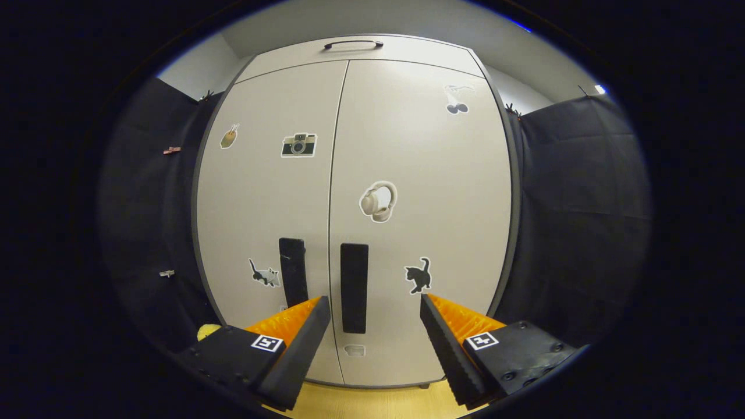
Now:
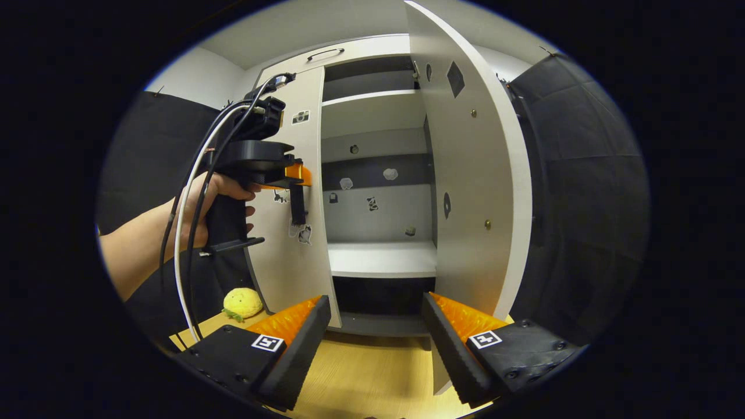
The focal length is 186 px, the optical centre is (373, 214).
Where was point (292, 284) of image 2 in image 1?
hidden
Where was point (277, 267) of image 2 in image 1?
hidden
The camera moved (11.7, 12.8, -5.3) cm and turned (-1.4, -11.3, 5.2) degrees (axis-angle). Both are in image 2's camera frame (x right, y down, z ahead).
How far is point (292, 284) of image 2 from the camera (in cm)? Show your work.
Same point in image 1: hidden, so can't triangulate
Estimated depth ≈ 40.6 cm
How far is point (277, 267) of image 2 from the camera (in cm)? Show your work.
Same point in image 1: hidden, so can't triangulate
Estimated depth ≈ 39.9 cm
